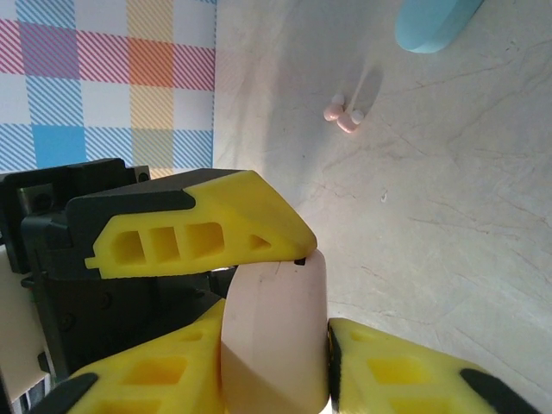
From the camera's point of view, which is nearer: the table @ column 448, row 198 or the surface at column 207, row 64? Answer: The table @ column 448, row 198.
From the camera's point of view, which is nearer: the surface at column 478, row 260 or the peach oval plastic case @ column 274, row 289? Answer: The peach oval plastic case @ column 274, row 289.
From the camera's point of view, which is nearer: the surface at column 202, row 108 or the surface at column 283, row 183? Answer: The surface at column 283, row 183.
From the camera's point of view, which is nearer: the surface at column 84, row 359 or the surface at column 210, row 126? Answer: The surface at column 84, row 359.
